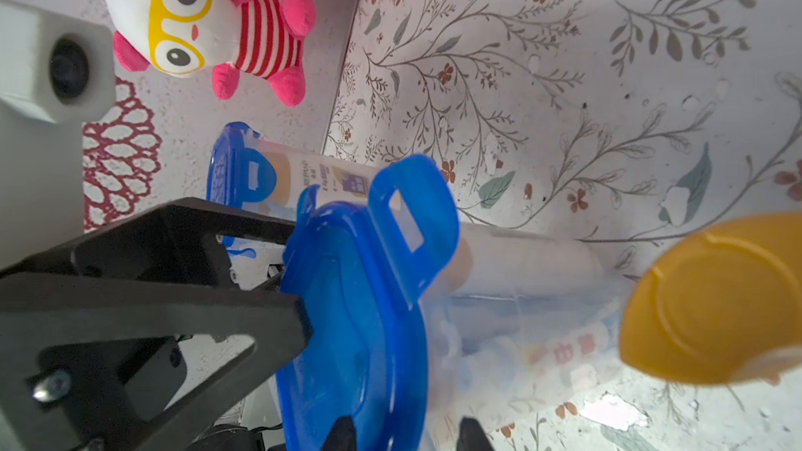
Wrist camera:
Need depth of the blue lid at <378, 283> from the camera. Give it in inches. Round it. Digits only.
4
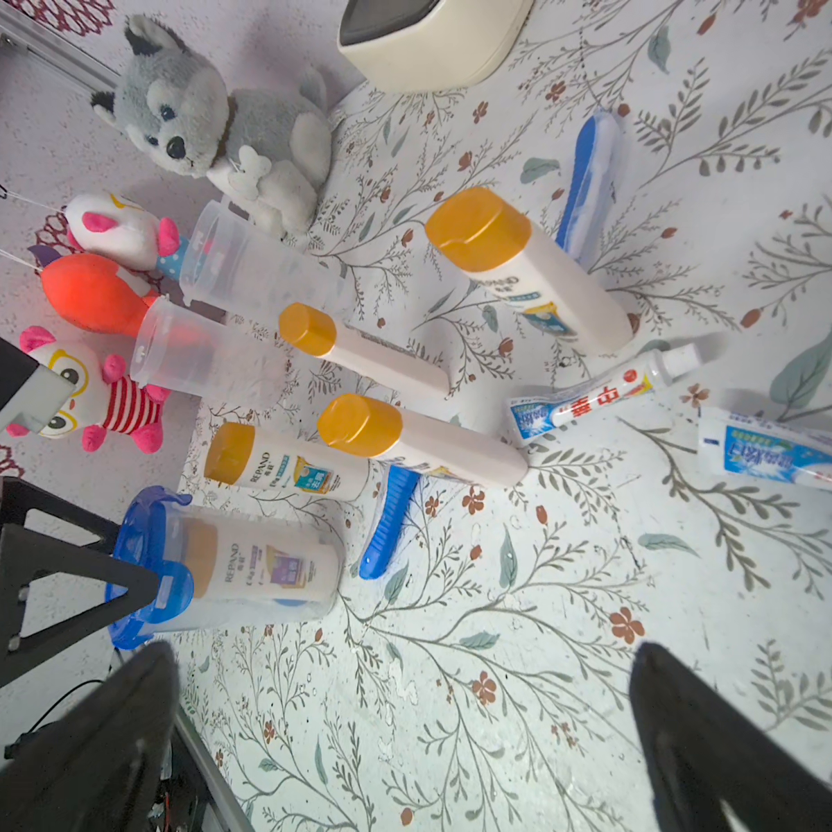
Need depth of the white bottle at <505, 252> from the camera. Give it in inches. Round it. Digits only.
7
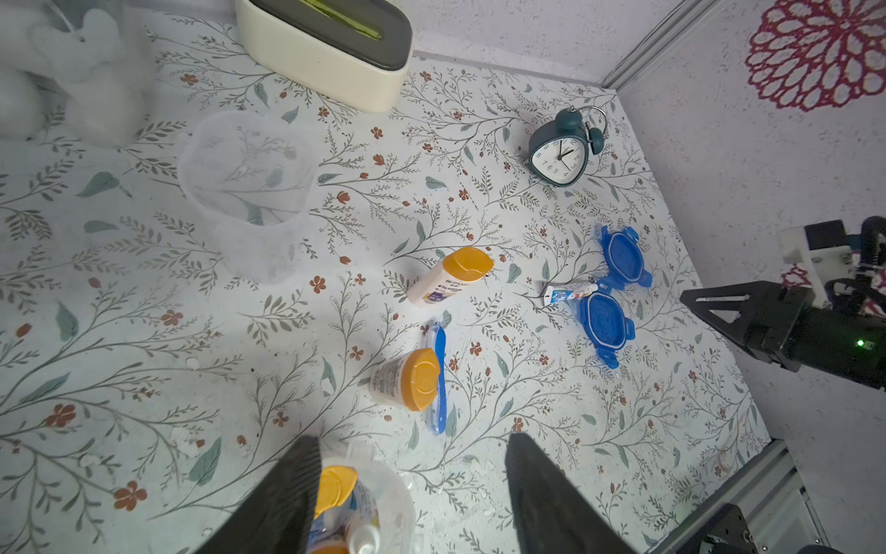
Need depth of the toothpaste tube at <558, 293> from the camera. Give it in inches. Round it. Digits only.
17
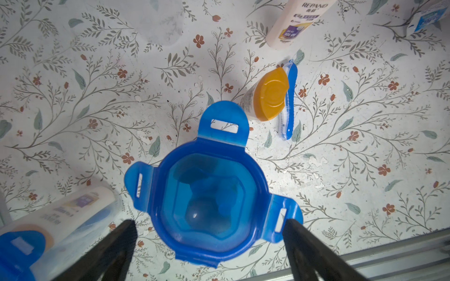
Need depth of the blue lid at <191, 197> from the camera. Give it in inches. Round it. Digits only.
4
